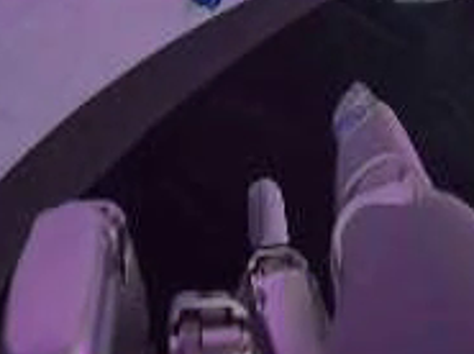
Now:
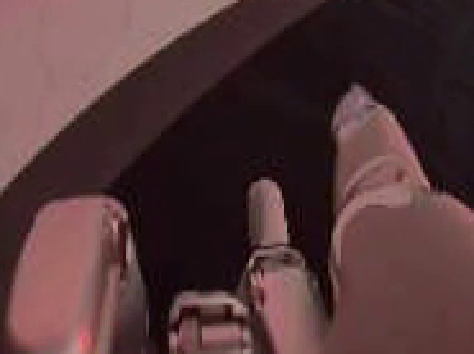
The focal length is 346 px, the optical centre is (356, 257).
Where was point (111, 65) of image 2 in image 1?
[66, 97]
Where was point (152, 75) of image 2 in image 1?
[110, 103]
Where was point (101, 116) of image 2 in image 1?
[58, 145]
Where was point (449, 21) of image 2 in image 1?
[424, 39]
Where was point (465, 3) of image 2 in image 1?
[440, 21]
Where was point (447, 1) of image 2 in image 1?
[423, 19]
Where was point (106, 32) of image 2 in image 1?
[59, 66]
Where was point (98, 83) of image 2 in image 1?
[53, 115]
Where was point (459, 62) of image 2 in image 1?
[433, 80]
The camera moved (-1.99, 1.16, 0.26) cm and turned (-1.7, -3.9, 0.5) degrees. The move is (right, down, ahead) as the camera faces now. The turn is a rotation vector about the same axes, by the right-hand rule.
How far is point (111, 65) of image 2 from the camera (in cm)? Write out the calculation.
Same point in image 1: (66, 97)
Lens distortion: too large to triangulate
Depth ≈ 17.3 cm
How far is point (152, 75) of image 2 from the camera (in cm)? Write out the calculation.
Same point in image 1: (110, 103)
Lens distortion: too large to triangulate
Depth ≈ 23.6 cm
